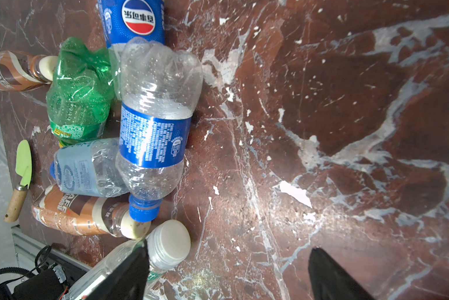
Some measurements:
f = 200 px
How far do I shift left or right to line up with the brown bottle near x=9, y=70? No need to be exact. Reply in plain English.
Answer: Approximately 31 cm left.
Distance from the jaw tips to the brown bottle near x=9, y=70 along the approach axis? No need to be exact. Reply in plain English.
Answer: Around 24 cm forward.
What's the image-vertical offset of the brown bottle near x=9, y=70 from the gripper's line in the wrist camera? No need to be exact. Reply in plain English.
Answer: It's 5 cm up.
